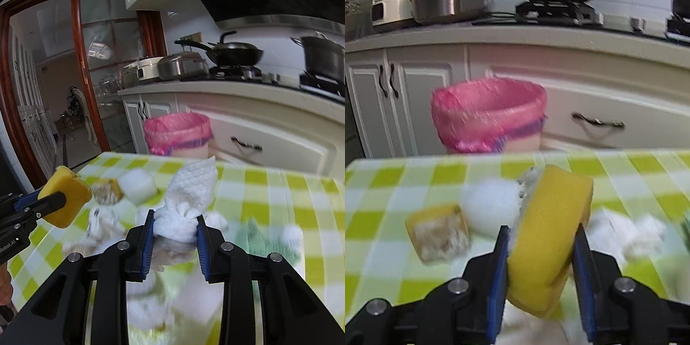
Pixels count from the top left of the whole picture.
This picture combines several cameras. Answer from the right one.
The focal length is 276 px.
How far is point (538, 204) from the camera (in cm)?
12.7
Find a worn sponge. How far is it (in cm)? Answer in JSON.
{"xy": [439, 239], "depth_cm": 27.6}
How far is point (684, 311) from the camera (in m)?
0.070
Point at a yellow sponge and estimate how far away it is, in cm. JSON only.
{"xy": [550, 230], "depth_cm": 12.1}
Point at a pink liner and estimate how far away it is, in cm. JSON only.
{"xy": [490, 114], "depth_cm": 46.8}
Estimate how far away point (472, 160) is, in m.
0.468
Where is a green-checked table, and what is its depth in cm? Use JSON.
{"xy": [365, 221], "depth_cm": 32.9}
